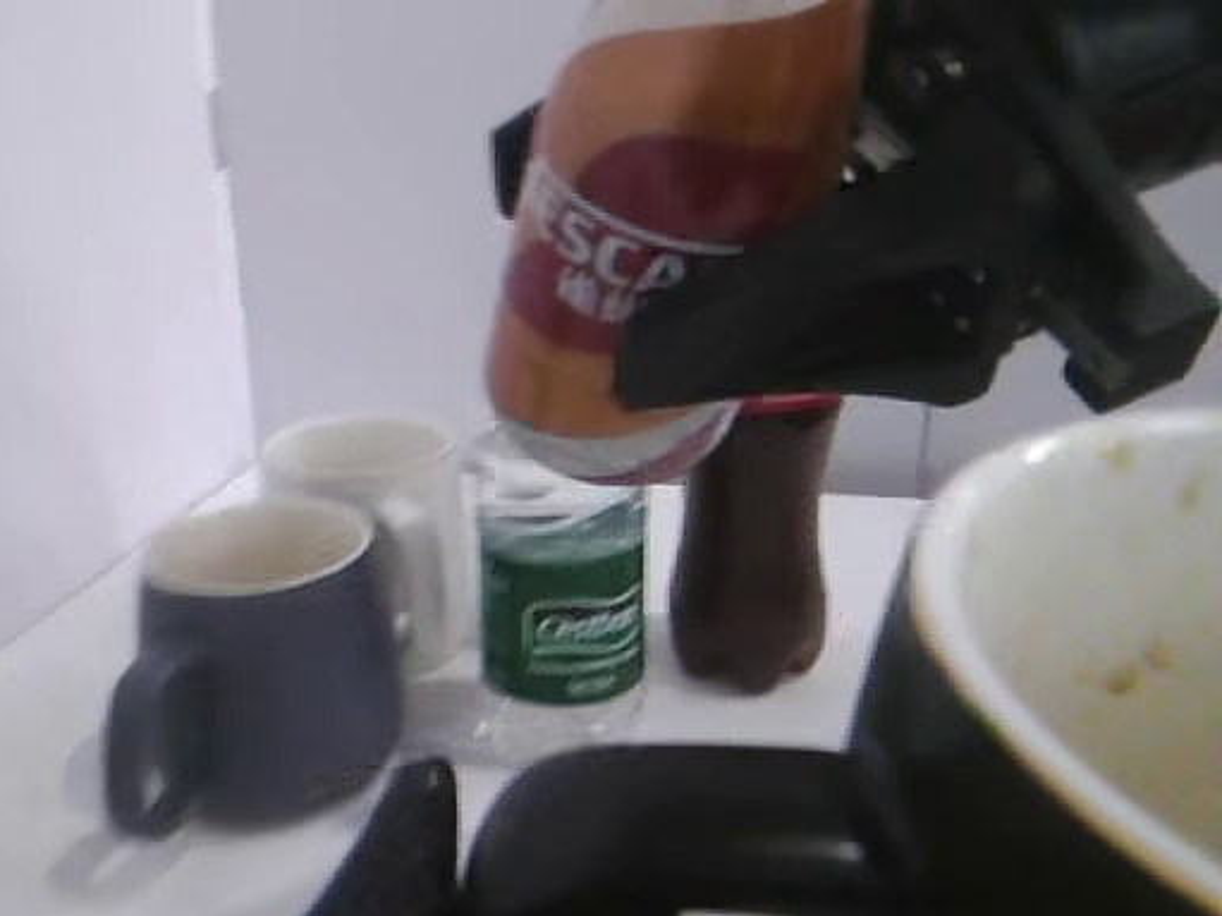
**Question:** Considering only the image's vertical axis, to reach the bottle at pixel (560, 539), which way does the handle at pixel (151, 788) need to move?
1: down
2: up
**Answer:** 2

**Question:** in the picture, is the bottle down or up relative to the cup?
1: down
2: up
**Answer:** 2

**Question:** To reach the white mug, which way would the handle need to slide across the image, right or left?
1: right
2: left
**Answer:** 1

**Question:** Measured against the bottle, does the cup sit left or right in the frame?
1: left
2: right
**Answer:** 1

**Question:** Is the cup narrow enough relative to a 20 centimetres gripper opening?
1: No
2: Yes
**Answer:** 2

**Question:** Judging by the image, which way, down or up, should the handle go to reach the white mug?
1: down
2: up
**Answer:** 2

